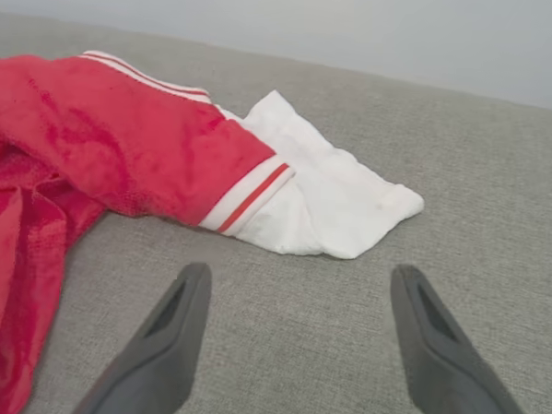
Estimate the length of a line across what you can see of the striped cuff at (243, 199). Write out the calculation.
True size: about 5.1 cm
Opposite edges: (214, 230), (282, 161)
Apparent size = sqrt((282 - 214)^2 + (230 - 161)^2) = 97 px
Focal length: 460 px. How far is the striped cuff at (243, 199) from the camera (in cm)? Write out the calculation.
Depth = focal length * true size / apparent size = 460 * 5.1 / 97 = 24.2 cm
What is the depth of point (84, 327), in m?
0.215
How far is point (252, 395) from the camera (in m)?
0.197
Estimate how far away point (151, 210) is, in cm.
24.7
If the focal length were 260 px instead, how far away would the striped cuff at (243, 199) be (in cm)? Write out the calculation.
Depth = focal length * true size / apparent size = 260 * 5.1 / 97 = 13.7 cm
